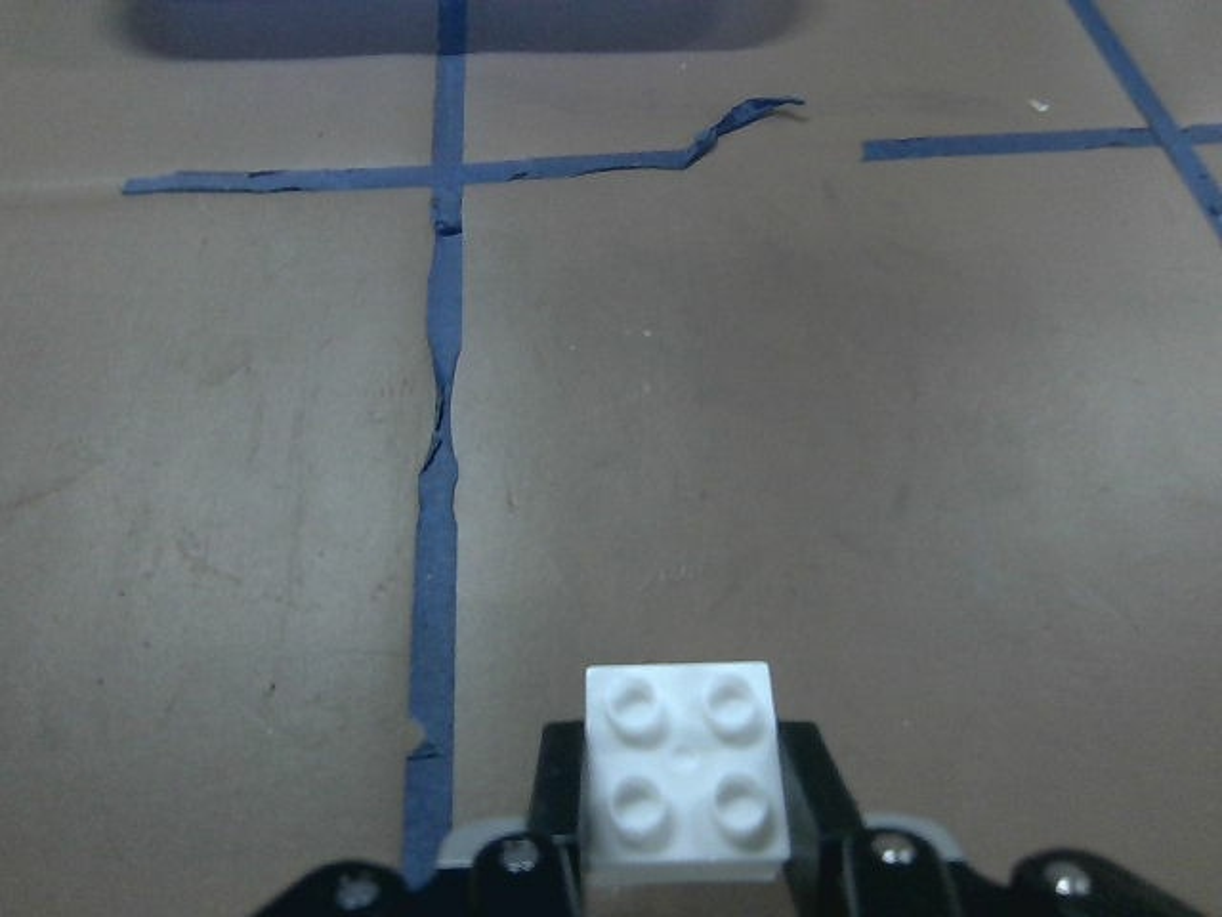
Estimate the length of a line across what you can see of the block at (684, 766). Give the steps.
Actual size ≈ 3.2 cm
Edges: (682, 665), (687, 881)
Apparent size = √((687 - 682)² + (881 - 665)²) = 216 px
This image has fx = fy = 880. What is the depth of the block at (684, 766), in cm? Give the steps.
Distance = focal length × actual size / apparent size = 880 × 3.2 / 216 = 13.0 cm
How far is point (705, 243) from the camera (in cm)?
26.8
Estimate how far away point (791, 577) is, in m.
0.208
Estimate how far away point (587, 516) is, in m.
0.217
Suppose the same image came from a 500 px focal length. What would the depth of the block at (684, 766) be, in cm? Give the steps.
Distance = focal length × actual size / apparent size = 500 × 3.2 / 216 = 7.4 cm
